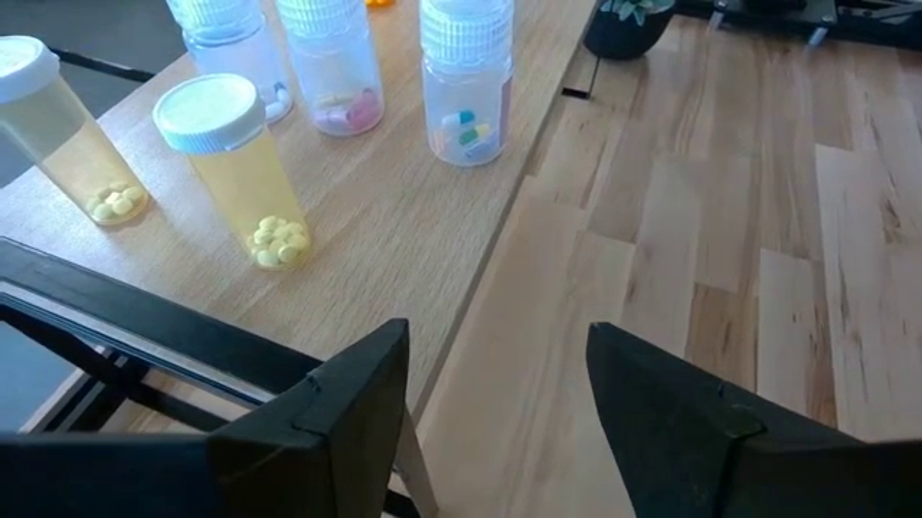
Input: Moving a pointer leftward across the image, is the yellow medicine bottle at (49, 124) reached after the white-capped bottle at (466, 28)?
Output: yes
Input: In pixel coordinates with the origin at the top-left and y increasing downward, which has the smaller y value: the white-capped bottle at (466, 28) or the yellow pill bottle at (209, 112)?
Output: the white-capped bottle
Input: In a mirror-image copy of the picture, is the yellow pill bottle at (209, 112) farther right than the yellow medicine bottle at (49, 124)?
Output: no
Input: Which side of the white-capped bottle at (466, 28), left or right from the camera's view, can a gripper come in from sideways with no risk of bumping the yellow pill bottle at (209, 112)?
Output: right
